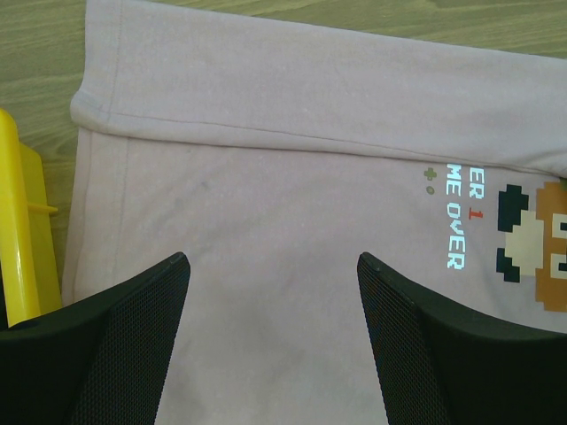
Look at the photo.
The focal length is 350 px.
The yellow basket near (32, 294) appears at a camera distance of 8 inches.
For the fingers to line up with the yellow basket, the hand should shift 5 inches to the left.
